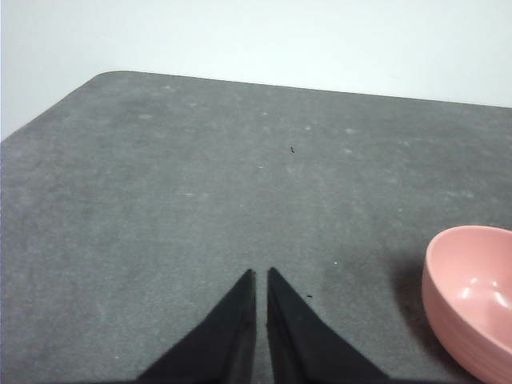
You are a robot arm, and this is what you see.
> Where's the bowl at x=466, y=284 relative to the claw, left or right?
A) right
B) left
A
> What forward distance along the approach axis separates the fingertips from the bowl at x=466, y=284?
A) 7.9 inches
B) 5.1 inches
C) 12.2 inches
B
